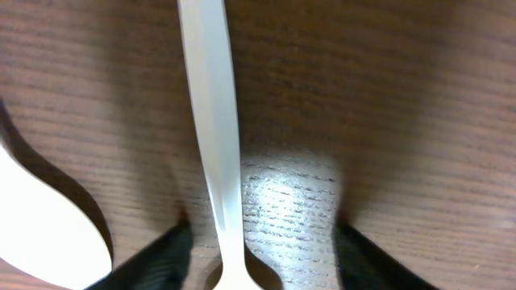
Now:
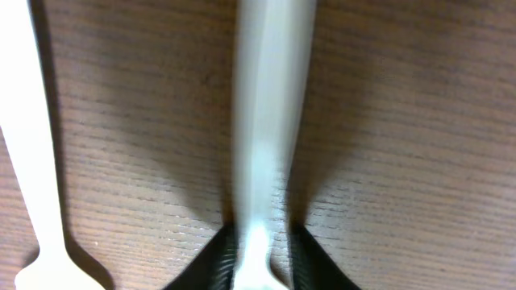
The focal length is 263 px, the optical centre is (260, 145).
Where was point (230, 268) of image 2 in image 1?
on the gripper
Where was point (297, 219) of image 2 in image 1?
on the gripper
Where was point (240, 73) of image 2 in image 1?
out of view
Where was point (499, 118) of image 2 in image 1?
out of view
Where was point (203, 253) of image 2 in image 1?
on the gripper
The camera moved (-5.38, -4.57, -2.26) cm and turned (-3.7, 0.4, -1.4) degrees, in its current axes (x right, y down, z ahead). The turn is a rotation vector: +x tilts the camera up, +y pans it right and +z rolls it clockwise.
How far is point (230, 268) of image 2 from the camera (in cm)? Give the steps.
In image 1: it moves with the camera, so can't triangulate
Depth ≈ 8.7 cm
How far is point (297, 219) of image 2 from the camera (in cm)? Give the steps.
In image 1: it moves with the camera, so can't triangulate
Depth ≈ 9.1 cm
